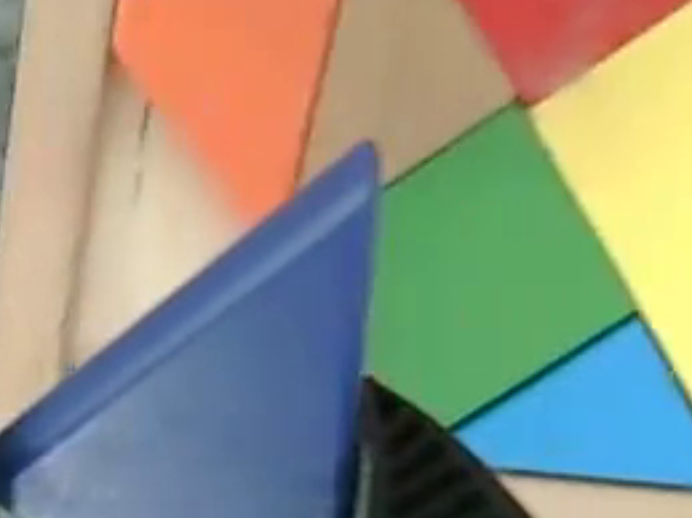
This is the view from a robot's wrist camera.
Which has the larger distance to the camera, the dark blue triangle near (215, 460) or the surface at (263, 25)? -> The surface at (263, 25).
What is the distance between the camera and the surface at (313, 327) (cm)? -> About 11.4 cm.
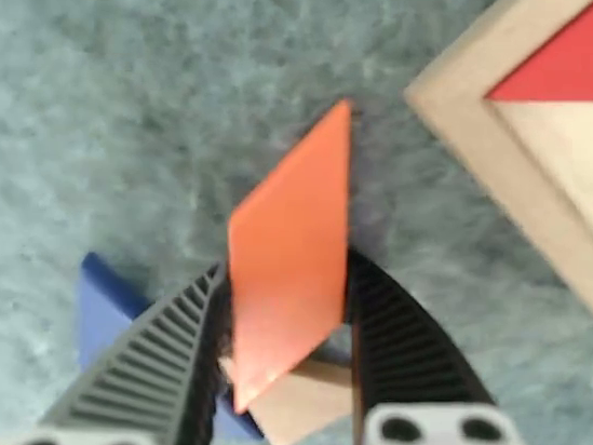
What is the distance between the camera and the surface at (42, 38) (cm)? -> About 9.3 cm.
